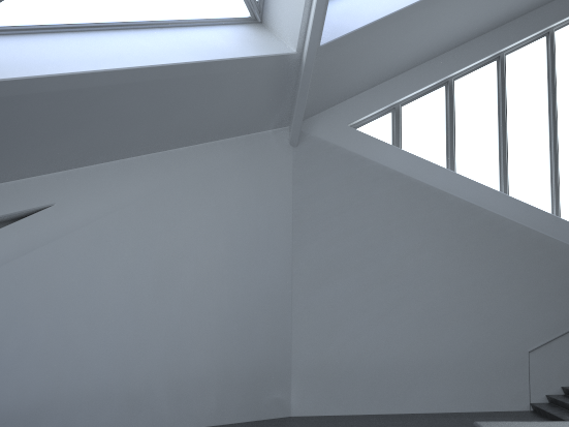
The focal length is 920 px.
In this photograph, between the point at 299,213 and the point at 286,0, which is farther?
the point at 299,213

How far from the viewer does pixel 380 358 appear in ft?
62.6

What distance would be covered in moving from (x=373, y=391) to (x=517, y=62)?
8.41 m

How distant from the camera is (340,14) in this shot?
18.2 metres

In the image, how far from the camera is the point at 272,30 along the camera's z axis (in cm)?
1776

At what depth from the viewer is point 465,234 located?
19.8m

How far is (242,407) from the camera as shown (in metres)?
17.5

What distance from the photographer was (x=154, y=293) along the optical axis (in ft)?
52.3

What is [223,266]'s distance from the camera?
1737 centimetres

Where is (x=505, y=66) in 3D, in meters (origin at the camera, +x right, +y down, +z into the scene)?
(5.16, -3.43, 21.06)

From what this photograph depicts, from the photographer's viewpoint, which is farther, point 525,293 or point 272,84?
point 525,293

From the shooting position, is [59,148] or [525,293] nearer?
[59,148]

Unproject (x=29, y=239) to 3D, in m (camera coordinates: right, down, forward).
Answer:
(-3.80, 0.39, 14.08)

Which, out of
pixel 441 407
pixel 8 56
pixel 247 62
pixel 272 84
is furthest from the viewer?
pixel 441 407

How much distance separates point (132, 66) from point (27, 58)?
5.55 ft

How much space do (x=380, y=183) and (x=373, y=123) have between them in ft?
5.17

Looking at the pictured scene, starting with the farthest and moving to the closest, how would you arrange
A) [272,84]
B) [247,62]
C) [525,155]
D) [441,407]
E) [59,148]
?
[525,155] → [441,407] → [272,84] → [247,62] → [59,148]

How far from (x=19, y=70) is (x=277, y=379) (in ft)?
27.4

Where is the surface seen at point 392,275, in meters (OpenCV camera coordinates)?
(2.31, 1.32, 19.38)

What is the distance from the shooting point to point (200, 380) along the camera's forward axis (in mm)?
16664

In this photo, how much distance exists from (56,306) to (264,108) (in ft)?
19.7

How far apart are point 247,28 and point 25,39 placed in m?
4.92

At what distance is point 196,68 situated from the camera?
51.1 feet
